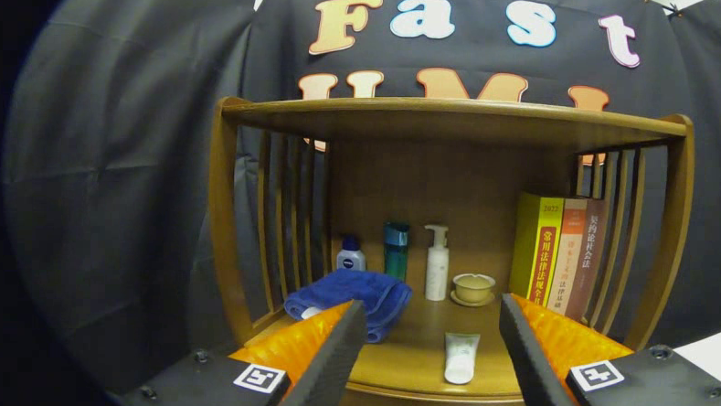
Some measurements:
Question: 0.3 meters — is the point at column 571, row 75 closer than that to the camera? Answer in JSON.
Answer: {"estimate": false}

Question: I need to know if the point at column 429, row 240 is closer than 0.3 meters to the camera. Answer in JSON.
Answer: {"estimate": false}

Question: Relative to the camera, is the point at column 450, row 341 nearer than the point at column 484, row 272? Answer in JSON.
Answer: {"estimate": true}

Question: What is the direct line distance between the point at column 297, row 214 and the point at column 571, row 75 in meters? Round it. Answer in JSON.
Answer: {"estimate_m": 0.91}

